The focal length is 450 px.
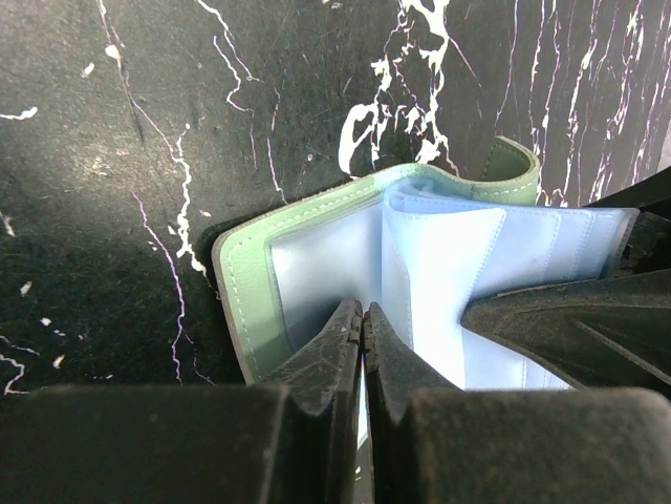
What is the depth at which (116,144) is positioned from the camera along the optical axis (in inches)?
3.46

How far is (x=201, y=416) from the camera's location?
33 millimetres

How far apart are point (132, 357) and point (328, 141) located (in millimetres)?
73

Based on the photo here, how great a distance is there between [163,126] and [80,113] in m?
0.015

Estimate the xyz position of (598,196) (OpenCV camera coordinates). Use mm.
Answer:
(219, -46, 362)

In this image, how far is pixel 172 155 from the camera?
9.6cm

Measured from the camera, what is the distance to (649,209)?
6.14 inches

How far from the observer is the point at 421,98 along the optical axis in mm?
151

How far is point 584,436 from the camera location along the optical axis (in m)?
0.030

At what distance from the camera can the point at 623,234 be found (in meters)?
0.140

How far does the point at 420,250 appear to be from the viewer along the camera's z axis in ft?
0.480

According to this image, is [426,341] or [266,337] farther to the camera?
[426,341]

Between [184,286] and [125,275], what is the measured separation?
1.4 cm

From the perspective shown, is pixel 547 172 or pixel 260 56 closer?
pixel 260 56

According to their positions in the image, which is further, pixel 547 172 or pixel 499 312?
pixel 547 172

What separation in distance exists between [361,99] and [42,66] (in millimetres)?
78

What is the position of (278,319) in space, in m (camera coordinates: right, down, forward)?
(-0.016, 0.019, 0.129)

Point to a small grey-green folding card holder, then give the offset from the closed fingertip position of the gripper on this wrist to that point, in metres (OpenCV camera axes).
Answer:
[245, 284], offset (-0.031, -0.011, -0.032)
